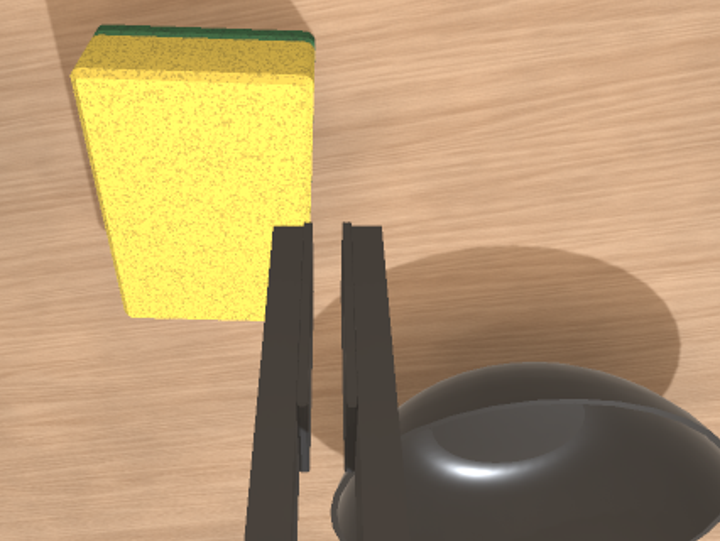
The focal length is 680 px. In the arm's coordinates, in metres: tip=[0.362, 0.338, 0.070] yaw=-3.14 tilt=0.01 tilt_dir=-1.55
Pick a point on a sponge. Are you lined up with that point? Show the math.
Sponge: pixel (196, 159)
Spot straight below the gripper: (327, 34)
Gap right in the picture ≈ -0.038 m
Gap up in the picture ≈ -0.026 m
Picture right, in the arm's axes = (cos(yaw), sin(yaw)) = (cos(-3.14), sin(-3.14)) = (-1.000, -0.002)
Picture up, in the arm's axes = (-sin(yaw), cos(yaw)) = (0.002, -1.000)
Move = gap right × picture right + gap up × picture up = -0.038 × (-1.000, -0.002) + (-0.026) × (0.002, -1.000) = (0.038, 0.026) m
Target = tip + move = (0.362, 0.338) + (0.038, 0.026) = (0.400, 0.364) m
Length of the move = √(0.038² + 0.026²) = 0.046 m
Lined up (within 0.02 m)? 0.046 ≥ 0.02, so no
